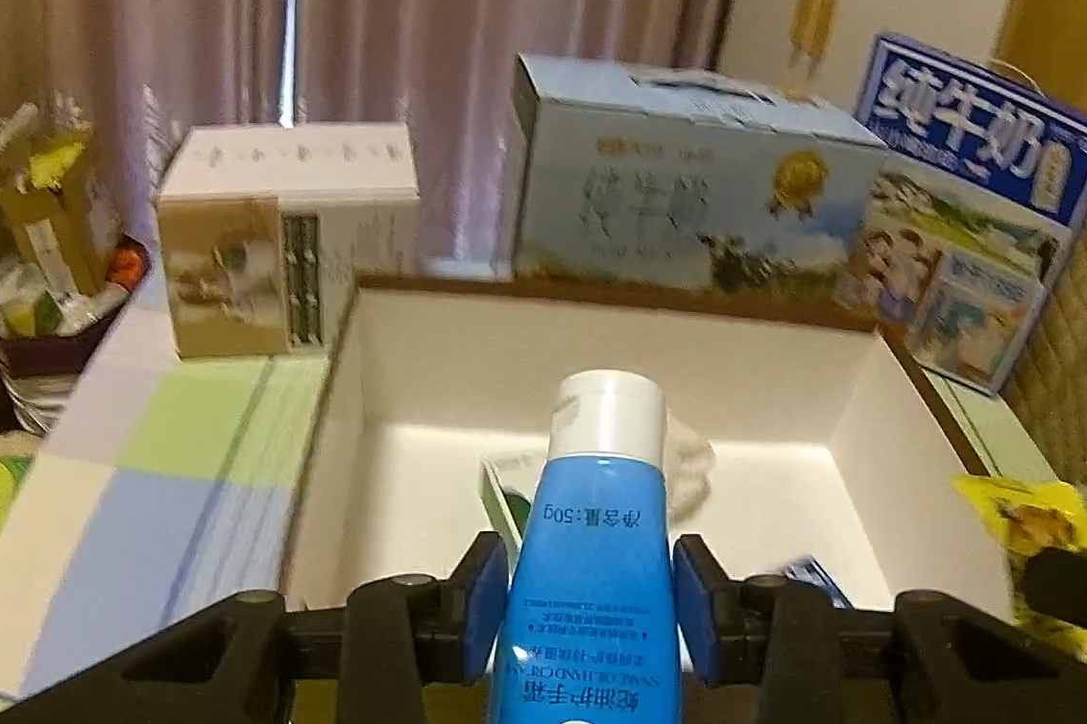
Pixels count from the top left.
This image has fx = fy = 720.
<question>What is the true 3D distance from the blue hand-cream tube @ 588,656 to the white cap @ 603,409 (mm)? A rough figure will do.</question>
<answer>about 60 mm</answer>
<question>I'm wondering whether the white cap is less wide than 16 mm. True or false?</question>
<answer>false</answer>
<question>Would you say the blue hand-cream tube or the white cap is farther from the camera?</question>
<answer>the white cap</answer>
